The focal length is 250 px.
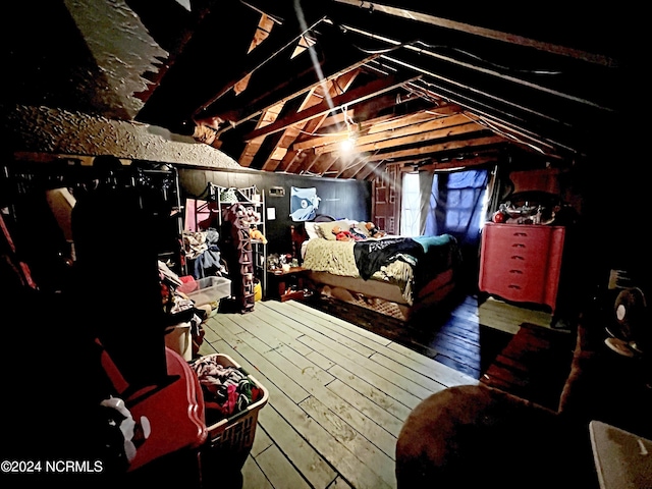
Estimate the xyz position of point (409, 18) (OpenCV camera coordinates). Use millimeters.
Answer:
(279, -759, 833)

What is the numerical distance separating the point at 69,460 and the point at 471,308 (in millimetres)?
4688

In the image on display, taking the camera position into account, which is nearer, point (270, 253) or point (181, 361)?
point (181, 361)

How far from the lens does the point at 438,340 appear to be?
9.98ft

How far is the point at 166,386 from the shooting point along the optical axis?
1.15 m

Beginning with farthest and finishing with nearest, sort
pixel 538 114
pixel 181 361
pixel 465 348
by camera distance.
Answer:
pixel 465 348, pixel 538 114, pixel 181 361

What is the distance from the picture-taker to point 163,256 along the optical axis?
3031 millimetres

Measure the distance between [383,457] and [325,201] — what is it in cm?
477

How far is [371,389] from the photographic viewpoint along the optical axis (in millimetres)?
2205

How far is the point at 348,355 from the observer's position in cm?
274

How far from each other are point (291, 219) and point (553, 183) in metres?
4.65

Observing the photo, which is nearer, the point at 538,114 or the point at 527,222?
the point at 538,114

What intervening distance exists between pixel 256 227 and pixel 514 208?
178 inches

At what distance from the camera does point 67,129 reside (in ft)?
9.11

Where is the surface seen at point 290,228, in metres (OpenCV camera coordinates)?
(-0.73, -0.33, 5.12)

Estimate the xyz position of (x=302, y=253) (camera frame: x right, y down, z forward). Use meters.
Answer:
(-0.48, 0.17, 4.93)

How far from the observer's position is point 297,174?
5.19 m

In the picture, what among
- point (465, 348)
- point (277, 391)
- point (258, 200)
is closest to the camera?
point (277, 391)

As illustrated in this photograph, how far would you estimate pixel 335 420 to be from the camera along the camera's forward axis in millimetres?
1894

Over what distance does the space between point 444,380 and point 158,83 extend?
365 cm

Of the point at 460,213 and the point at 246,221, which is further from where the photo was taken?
the point at 460,213

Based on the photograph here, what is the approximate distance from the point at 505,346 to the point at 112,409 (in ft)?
11.5

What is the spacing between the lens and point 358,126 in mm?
3643
